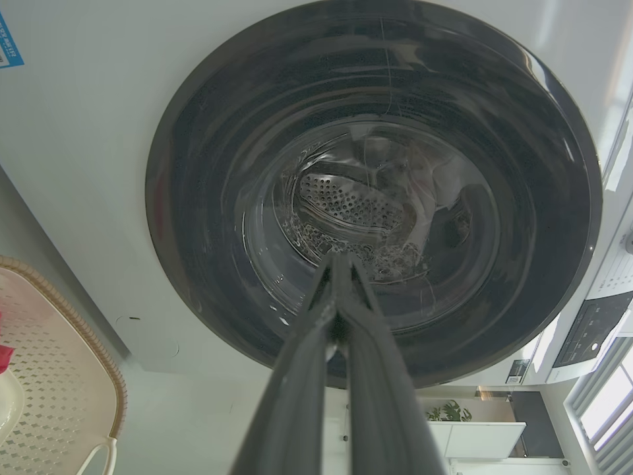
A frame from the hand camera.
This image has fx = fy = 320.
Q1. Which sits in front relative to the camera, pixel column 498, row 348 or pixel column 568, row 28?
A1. pixel column 568, row 28

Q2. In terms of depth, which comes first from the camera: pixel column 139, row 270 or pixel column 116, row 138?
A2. pixel column 116, row 138

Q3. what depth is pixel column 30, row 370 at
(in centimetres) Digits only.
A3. 41.0

